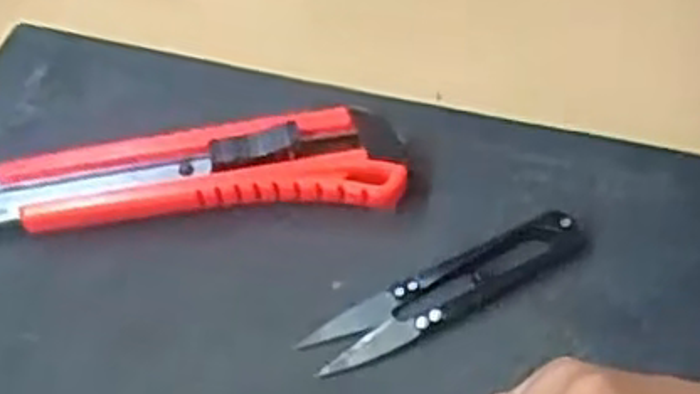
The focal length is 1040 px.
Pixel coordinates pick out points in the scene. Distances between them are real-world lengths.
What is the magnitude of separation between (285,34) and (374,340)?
253 millimetres

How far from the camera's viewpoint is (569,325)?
1.104ft

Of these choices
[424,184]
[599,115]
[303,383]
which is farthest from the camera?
[599,115]

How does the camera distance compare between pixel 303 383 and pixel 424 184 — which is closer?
pixel 303 383

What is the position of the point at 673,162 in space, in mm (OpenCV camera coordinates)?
(120, -13, 378)

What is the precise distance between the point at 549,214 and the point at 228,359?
4.69 inches

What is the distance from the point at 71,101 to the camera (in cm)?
39.8

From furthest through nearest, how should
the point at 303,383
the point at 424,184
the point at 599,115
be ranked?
1. the point at 599,115
2. the point at 424,184
3. the point at 303,383

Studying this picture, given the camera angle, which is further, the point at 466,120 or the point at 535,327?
the point at 466,120

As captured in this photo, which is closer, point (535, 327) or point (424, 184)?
point (535, 327)

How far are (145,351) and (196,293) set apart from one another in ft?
0.081

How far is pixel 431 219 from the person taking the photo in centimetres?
36.2

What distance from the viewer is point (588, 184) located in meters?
0.371

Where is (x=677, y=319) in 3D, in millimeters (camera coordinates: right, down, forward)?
(110, 41, 339)

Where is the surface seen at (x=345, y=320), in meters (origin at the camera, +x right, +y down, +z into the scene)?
(-0.001, 0.040, 0.335)

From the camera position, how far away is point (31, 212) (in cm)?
34.6

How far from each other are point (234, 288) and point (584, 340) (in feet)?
0.381

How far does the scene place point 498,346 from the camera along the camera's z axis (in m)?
0.331

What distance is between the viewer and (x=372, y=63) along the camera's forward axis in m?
0.588

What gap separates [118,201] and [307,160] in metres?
0.063

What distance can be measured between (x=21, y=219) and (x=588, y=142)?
7.86 inches

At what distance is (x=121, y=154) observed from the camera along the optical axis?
360mm

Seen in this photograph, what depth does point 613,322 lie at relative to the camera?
1.108 ft
